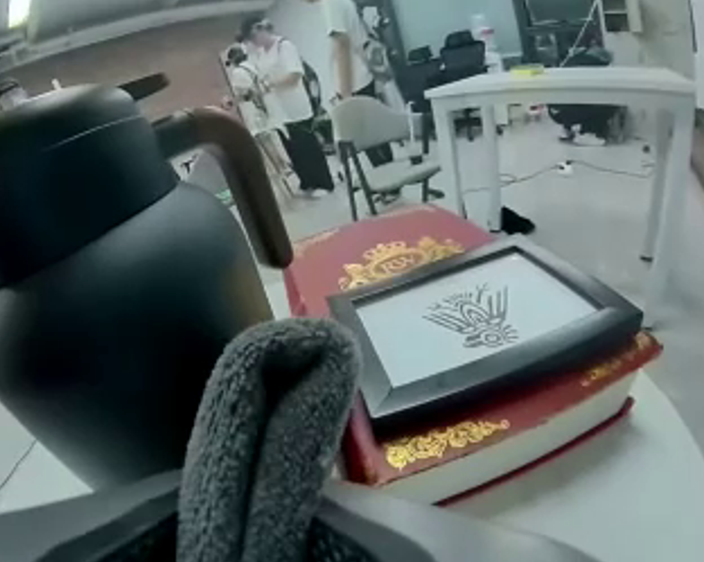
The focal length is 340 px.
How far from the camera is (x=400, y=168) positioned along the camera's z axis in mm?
1584

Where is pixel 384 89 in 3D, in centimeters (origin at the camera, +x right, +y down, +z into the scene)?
(24.8, -117.7, 203.5)

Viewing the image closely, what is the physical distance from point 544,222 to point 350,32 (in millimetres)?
1493

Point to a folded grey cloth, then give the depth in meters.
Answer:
(260, 459), 0.067 meters

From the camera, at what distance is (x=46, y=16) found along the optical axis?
2.239 meters

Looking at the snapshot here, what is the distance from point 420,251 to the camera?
0.305 metres

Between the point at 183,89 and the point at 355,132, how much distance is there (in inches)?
150.16

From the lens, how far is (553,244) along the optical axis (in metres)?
1.632

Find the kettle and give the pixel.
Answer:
(82, 310)

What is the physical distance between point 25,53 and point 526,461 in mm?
4813

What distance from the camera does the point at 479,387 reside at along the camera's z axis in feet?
0.521

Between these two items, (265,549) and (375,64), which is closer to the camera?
(265,549)

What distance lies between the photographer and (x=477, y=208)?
6.965 feet

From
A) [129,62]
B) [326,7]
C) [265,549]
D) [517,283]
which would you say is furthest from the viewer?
[129,62]

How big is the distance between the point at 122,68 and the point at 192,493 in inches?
200.84

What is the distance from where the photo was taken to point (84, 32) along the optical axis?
8.742 ft

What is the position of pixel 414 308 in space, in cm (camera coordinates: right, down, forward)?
(3.9, 1.7, 22.0)

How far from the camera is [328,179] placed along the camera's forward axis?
3.076m

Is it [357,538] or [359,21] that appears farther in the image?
[359,21]
